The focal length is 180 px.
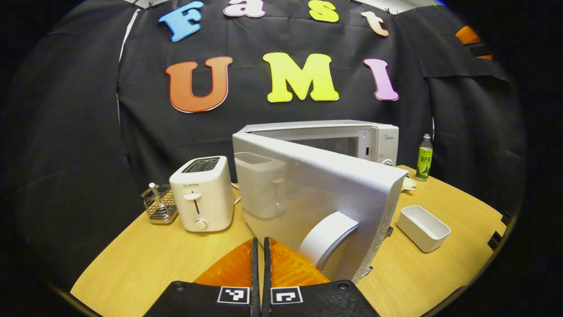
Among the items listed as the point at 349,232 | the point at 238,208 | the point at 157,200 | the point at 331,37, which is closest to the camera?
the point at 349,232

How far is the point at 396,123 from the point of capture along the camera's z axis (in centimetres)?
82.3

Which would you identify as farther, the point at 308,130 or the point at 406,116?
the point at 406,116

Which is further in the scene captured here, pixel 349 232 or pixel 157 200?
pixel 157 200

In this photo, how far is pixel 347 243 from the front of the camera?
118 mm

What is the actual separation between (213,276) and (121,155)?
796 mm

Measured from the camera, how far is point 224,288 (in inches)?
2.39

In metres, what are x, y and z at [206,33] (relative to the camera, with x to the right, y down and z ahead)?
(-0.334, -0.684, 0.597)

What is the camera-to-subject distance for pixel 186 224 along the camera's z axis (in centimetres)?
33.6

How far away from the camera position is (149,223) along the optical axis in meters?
0.353

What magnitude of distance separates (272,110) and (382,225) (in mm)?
718

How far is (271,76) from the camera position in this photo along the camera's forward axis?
724mm

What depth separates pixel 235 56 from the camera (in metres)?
0.664

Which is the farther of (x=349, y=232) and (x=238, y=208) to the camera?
(x=238, y=208)

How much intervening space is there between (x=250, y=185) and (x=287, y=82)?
2.082 feet

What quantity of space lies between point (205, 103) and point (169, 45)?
0.418m

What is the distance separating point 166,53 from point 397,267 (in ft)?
3.647

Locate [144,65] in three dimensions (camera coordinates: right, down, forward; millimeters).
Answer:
(-608, -496, 528)

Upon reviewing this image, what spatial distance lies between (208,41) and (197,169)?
70.9 cm

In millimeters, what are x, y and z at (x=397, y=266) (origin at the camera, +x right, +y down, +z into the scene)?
(213, 211, 210)

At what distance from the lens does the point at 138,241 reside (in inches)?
10.70

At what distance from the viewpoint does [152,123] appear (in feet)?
1.973

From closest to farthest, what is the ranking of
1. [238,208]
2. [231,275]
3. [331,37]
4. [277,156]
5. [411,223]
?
[231,275] < [277,156] < [411,223] < [238,208] < [331,37]
